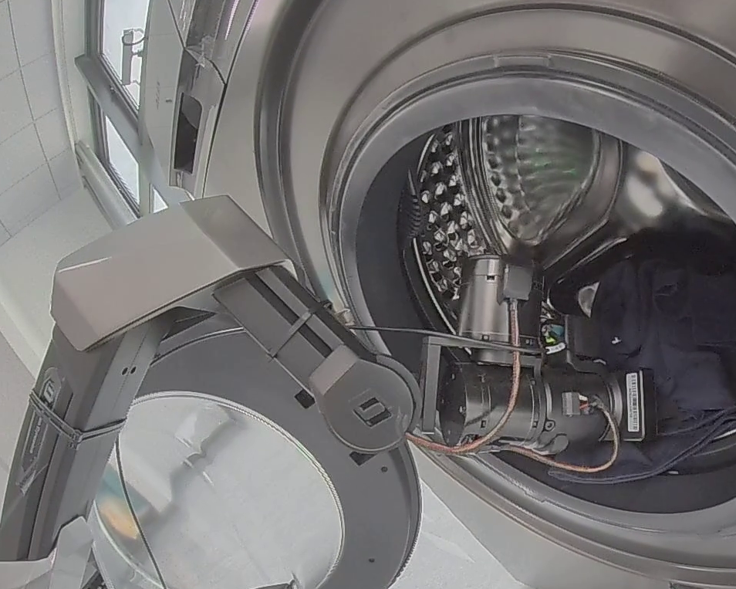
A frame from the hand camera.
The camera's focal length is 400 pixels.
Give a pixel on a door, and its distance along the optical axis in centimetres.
column 221, row 522, 38.6 centimeters
